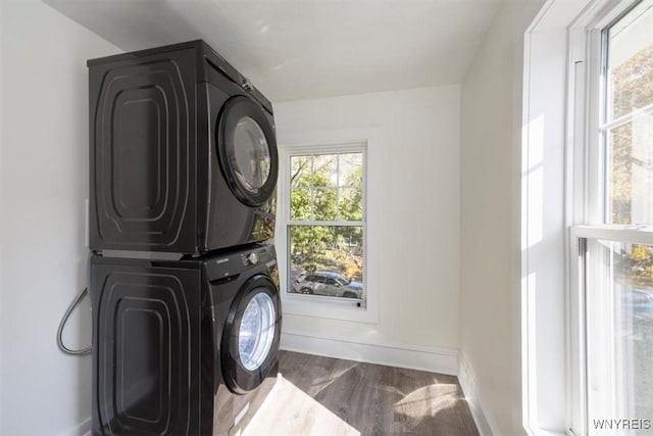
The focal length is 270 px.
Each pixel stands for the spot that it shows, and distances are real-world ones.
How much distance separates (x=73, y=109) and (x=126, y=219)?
2.48 ft

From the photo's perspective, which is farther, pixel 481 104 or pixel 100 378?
pixel 481 104

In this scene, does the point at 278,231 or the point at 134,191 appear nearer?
the point at 134,191

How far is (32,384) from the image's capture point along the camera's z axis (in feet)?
4.19

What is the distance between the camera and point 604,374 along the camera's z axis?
886 mm

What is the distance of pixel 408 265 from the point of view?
2215 millimetres

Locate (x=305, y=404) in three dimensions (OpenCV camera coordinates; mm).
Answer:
(-136, 1210, 1731)

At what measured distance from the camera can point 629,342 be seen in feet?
2.61

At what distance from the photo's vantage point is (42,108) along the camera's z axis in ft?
4.32

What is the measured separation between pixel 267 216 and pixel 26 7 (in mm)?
1471

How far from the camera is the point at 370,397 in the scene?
71.1 inches

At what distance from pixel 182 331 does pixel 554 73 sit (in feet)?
6.00

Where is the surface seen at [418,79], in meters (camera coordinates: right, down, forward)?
(0.70, -1.06, 2.04)

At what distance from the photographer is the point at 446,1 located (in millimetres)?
1271

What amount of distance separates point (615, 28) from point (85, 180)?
2438mm

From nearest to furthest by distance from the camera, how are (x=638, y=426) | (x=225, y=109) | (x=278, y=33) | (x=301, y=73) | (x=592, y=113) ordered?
(x=638, y=426), (x=592, y=113), (x=225, y=109), (x=278, y=33), (x=301, y=73)

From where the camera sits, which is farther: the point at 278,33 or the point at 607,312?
the point at 278,33

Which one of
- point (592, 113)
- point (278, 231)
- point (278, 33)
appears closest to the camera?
point (592, 113)

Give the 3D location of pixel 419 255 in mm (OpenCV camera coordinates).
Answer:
(767, 310, 2193)

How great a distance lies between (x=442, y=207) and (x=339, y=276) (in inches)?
42.5

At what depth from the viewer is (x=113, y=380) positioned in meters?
1.27

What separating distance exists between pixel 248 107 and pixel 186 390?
1.37 meters

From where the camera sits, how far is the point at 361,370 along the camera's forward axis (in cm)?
214
